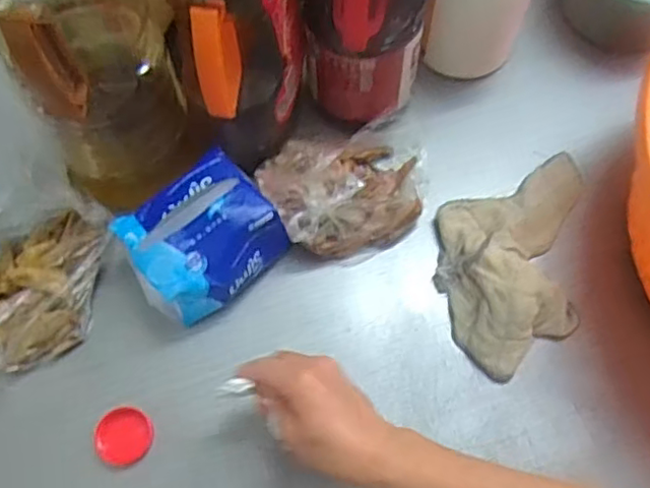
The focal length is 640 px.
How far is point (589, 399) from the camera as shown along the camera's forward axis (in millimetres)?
533

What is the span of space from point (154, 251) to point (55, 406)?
157 mm

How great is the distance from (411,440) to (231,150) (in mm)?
299

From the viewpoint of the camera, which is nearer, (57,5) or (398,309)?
(57,5)

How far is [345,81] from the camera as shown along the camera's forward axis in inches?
22.45

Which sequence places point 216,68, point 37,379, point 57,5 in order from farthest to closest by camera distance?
1. point 37,379
2. point 216,68
3. point 57,5

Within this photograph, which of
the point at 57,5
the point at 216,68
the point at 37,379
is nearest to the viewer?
the point at 57,5

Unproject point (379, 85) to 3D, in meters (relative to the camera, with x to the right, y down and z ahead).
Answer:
(0.050, -0.144, 0.578)

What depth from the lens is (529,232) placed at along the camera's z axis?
22.81 inches

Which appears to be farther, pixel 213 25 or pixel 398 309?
pixel 398 309

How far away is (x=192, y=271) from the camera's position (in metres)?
0.511

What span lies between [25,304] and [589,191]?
50.7 centimetres

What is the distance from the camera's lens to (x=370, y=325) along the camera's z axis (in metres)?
0.560

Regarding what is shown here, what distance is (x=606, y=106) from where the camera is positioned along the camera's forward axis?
653 millimetres

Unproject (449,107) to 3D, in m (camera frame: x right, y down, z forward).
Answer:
(0.126, -0.139, 0.643)

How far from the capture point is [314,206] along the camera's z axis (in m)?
0.545

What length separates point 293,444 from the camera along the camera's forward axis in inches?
17.52

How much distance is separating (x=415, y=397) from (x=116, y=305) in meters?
0.272

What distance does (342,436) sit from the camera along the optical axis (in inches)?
16.69

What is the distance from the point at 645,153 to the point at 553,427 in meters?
0.235

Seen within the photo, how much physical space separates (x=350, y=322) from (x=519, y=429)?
0.548 ft

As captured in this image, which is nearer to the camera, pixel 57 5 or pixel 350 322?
pixel 57 5

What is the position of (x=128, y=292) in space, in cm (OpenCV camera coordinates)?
(-17.3, 4.3, 56.9)
